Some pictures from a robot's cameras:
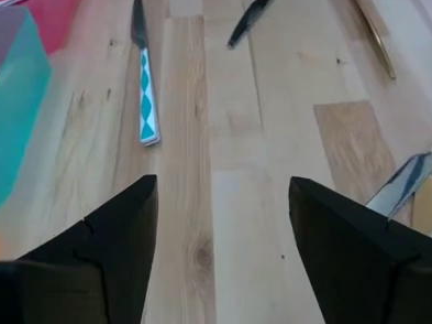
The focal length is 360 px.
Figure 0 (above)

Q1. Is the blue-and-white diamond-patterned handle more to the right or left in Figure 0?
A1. Left.

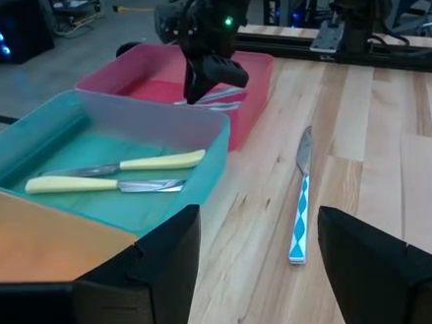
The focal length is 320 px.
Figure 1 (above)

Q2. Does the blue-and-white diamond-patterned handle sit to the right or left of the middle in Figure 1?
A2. Right.

